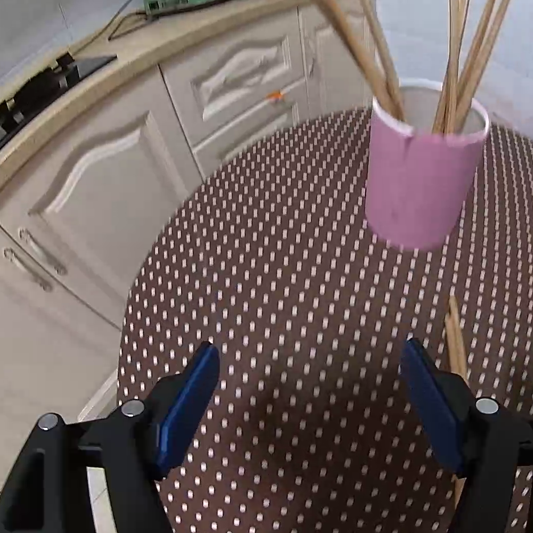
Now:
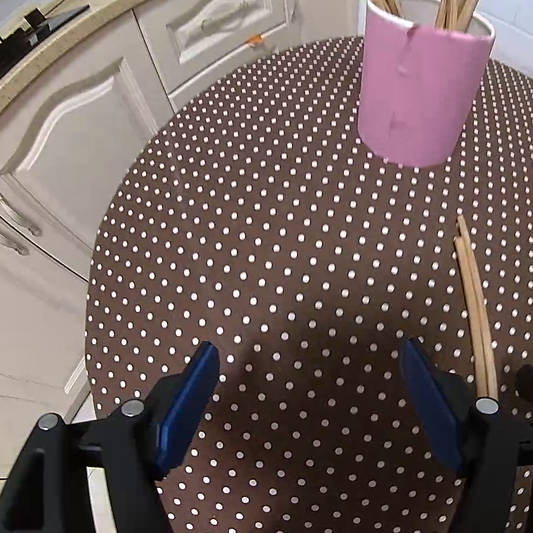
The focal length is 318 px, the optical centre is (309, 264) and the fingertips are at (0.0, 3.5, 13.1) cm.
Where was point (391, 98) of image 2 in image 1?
[392, 193]
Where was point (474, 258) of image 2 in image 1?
[461, 333]
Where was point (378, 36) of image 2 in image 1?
[381, 137]
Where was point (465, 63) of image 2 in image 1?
[459, 163]
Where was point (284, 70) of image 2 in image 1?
[300, 147]
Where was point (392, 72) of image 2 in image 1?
[393, 171]
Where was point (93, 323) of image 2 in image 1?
[123, 356]
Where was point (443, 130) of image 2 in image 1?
[441, 218]
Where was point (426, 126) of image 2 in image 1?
[424, 217]
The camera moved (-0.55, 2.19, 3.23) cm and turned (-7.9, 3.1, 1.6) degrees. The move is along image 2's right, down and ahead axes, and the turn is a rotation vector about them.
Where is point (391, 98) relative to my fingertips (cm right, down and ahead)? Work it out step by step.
In image 1: (392, 193)
Lens distortion: too large to triangulate
Depth ~ 16.8 cm
Right of the camera ~ 4.9 cm
Down from the camera ~ -10.0 cm
Offset = (right, down, depth) - fingertips = (4.9, -10.0, 16.8) - (0.0, 3.5, 13.1) = (4.9, -13.5, 3.7) cm
Would closing now pinch that exact spot? no
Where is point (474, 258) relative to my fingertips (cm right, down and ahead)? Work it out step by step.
In image 1: (461, 333)
Lens distortion: large, but it has little effect on this depth
With the camera's turn undone = (461, 333) rotated by (7.9, -3.1, -1.6) degrees = (439, 283)
Parallax in x = 439 - 474 = -35 px
Pixels from centre = 439 - 309 = 130 px
Depth = (focal length * move right - pixels from centre * move ahead) / parallax = (318 * (-0.55) - 130 * 3.23) / (-35) = (-174.9 - 419.9) / (-35) = -594.8 / (-35) = 17.0 cm
Right of the camera ~ 9.8 cm
Down from the camera ~ -0.4 cm
Offset = (right, down, depth) - fingertips = (9.8, -0.4, 17.0) - (0.0, 3.5, 13.1) = (9.8, -3.9, 3.9) cm
Would closing now pinch that exact spot? no
